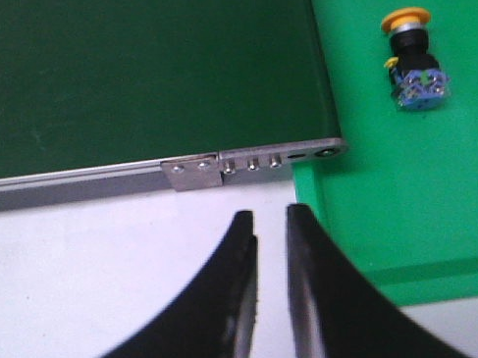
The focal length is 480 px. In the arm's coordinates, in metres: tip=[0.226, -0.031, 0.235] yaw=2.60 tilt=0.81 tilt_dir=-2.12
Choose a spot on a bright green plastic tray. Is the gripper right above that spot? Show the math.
Bright green plastic tray: at (455, 200)
Where the gripper would land: (281, 245)
Gap right in the picture: about 0.128 m
Gap up in the picture: about 0.071 m
Picture right, in the arm's axes = (cos(yaw), sin(yaw)) = (cos(2.60), sin(2.60)) = (-0.857, 0.516)
Picture up, in the arm's axes = (-sin(yaw), cos(yaw)) = (-0.516, -0.857)
Move = gap right * picture right + gap up * picture up = 0.128 * (-0.857, 0.516) + 0.071 * (-0.516, -0.857) = (-0.146, 0.005) m
Goal = tip + move = (0.226, -0.031) + (-0.146, 0.005) = (0.080, -0.026) m
Length of the move = sqrt((-0.146)^2 + 0.005^2) = 0.146 m
Lined up (within 0.02 m)? 0.146 >= 0.02, so no
